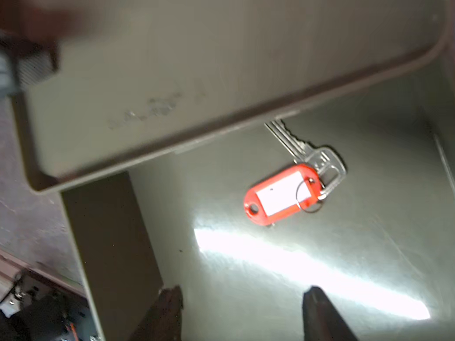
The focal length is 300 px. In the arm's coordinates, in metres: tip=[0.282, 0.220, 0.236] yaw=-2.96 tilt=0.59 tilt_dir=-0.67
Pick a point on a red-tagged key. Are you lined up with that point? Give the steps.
Red-tagged key: at (288, 192)
Where the gripper would land: (297, 229)
Gap right in the picture ≈ -0.003 m
Gap up in the picture ≈ 0.020 m
Picture right, in the arm's axes = (cos(yaw), sin(yaw)) = (cos(-2.96), sin(-2.96)) = (-0.984, -0.181)
Picture up, in the arm's axes = (-sin(yaw), cos(yaw)) = (0.181, -0.984)
Move = gap right * picture right + gap up * picture up = -0.003 * (-0.984, -0.181) + 0.020 * (0.181, -0.984) = (0.007, -0.019) m
Goal = tip + move = (0.282, 0.220) + (0.007, -0.019) = (0.289, 0.201) m
Length of the move = sqrt(0.007^2 + (-0.019)^2) = 0.02025 m
Lined up (within 0.02 m)? 0.02025 >= 0.02, so no
